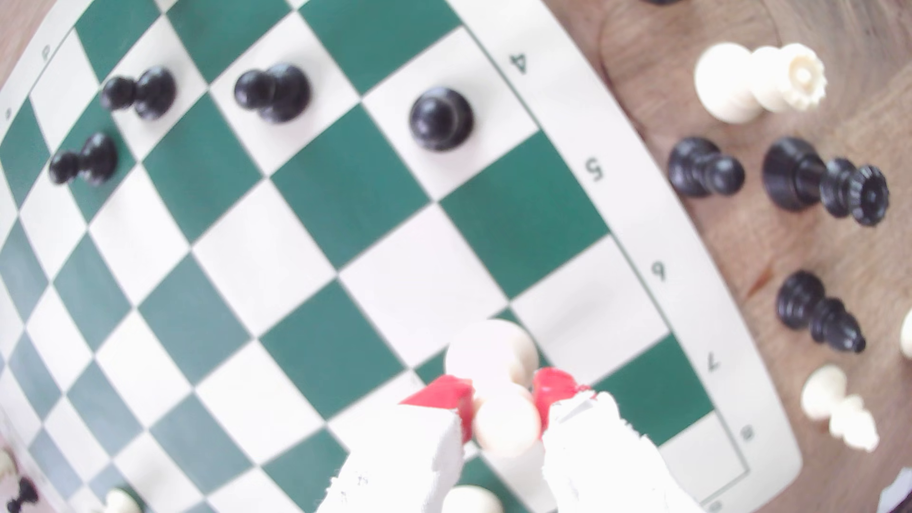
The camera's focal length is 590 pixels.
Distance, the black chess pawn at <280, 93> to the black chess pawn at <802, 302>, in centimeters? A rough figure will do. 17 centimetres
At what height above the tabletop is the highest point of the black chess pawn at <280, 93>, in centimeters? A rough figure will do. 3 centimetres
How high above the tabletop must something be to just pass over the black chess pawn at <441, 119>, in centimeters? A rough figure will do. 3 centimetres
